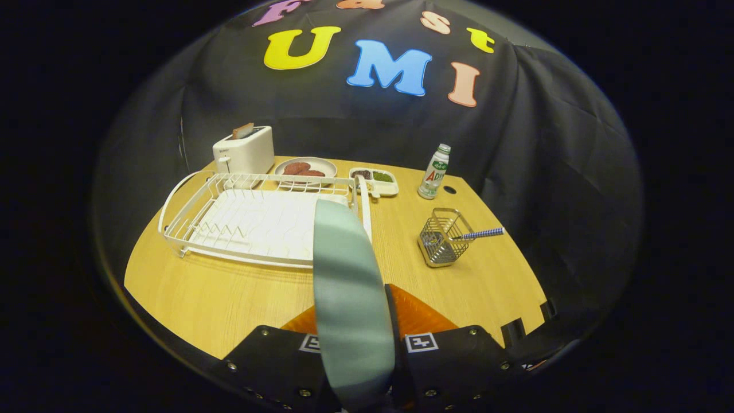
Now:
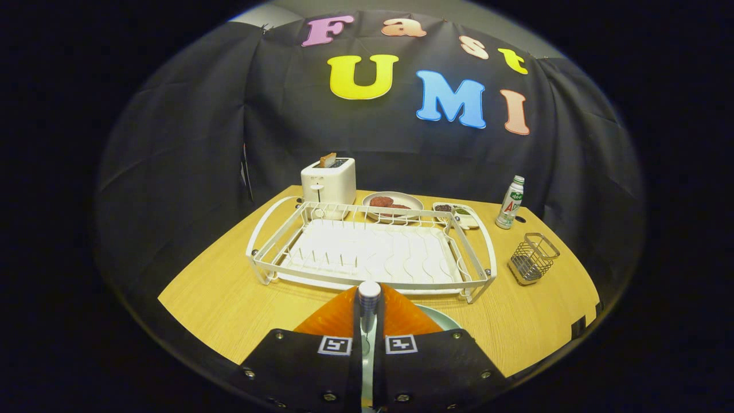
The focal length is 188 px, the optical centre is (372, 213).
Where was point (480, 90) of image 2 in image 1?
[425, 60]
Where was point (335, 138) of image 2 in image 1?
[262, 107]
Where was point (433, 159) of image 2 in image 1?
[359, 124]
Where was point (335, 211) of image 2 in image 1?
[246, 181]
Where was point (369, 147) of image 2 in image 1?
[295, 113]
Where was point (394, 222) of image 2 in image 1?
[303, 190]
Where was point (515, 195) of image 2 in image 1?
[437, 164]
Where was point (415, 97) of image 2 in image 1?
[348, 64]
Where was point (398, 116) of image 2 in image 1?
[328, 83]
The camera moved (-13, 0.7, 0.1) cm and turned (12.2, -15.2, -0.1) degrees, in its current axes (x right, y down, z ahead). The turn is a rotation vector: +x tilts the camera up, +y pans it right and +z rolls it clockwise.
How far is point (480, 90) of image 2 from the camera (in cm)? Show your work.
Match in image 1: (425, 60)
Lens distortion: too large to triangulate
Estimated depth ≈ 61.4 cm
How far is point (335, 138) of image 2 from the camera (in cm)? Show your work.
Match in image 1: (262, 107)
Lens distortion: too large to triangulate
Estimated depth ≈ 77.5 cm
